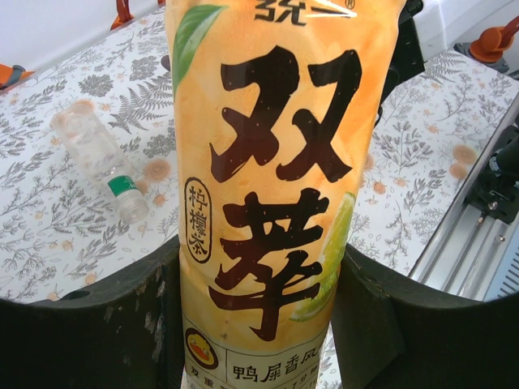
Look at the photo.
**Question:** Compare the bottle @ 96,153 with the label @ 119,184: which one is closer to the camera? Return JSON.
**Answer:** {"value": "label"}

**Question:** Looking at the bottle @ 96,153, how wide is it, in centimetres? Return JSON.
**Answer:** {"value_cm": 6.6}

